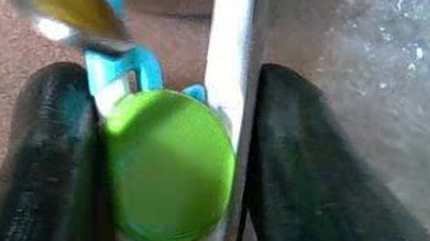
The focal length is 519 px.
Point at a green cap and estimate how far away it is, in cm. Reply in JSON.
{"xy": [166, 169], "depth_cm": 8.0}
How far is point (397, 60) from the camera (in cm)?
13.8
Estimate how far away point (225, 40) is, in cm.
8.8
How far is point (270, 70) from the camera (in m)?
0.09
